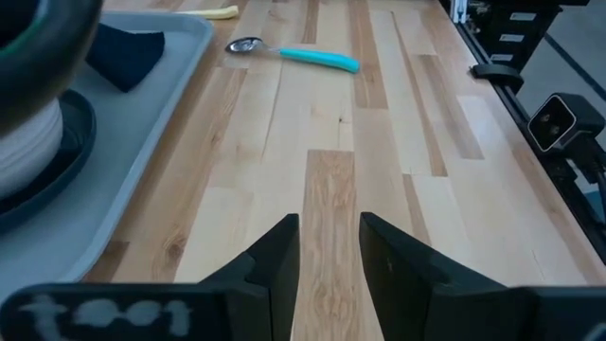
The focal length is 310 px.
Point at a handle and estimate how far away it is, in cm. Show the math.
Position in the image: (331, 60)
Endpoints: (281, 49), (359, 66)
Size in the image = √((359 - 281)² + (66 - 49)²) = 80 px
True size ≈ 11.0 cm
Distance from the camera = focal length × true size / size in the image = 310 × 11.0 / 80 = 42.6 cm
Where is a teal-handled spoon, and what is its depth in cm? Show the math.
Position in the image: (249, 44)
Endpoints: (230, 42), (359, 64)
Size in the image = √((359 - 230)² + (64 - 42)²) = 131 px
True size ≈ 19.0 cm
Distance from the camera = focal length × true size / size in the image = 310 × 19.0 / 131 = 45.0 cm
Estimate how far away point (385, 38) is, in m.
0.479
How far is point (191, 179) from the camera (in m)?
0.278
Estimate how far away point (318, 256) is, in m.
0.232
